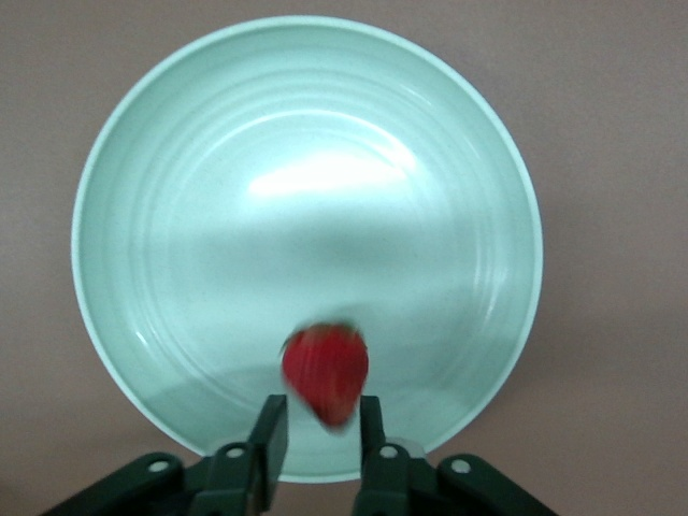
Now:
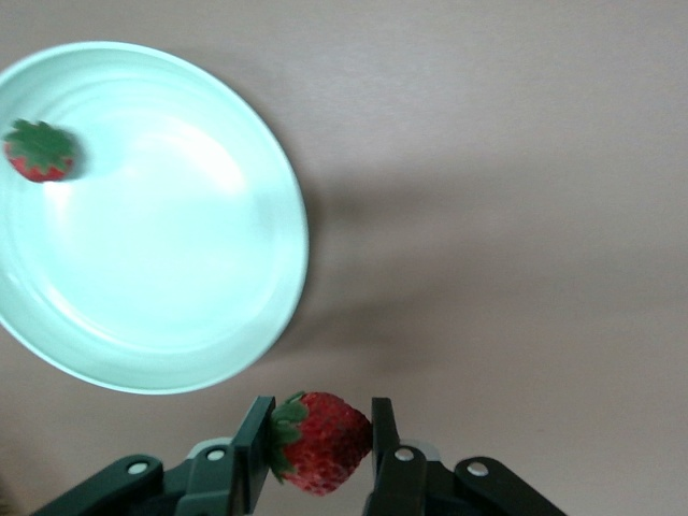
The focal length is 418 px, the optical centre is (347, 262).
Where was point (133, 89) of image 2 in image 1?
[319, 82]
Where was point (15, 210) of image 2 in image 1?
[144, 230]
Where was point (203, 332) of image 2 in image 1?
hidden
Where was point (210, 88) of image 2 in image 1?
[432, 80]
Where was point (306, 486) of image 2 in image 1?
moved
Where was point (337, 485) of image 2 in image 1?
moved
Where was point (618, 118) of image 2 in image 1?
out of view
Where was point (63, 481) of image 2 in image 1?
out of view
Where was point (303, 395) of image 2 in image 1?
moved
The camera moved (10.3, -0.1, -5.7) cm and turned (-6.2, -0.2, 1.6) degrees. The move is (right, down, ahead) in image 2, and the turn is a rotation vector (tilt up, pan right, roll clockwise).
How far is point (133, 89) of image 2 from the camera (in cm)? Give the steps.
In image 1: (319, 82)
Lens distortion: small
With the camera's turn undone = (319, 82) rotated by (6.2, 0.2, -1.6) degrees = (313, 26)
Disparity in x = 313 - 133 = 180 px
Pixels from centre = 313 - 347 = -34 px
Depth = (focal length * move right - pixels from centre * move ahead) / disparity = (418 * 10.3 - (-34) * (-5.7)) / 180 = (4305.4 - 193.8) / 180 = 4111.6 / 180 = 22.8 cm
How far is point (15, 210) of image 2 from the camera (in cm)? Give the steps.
In image 1: (144, 230)
Lens distortion: small
With the camera's turn undone = (144, 230) rotated by (6.2, 0.2, -1.6) degrees = (142, 190)
Disparity in x = 142 - 15 = 127 px
Pixels from centre = 142 - 347 = -205 px
Depth = (focal length * move right - pixels from centre * move ahead) / disparity = (418 * 10.3 - (-205) * (-5.7)) / 127 = (4305.4 - 1168.5) / 127 = 3136.9 / 127 = 24.7 cm
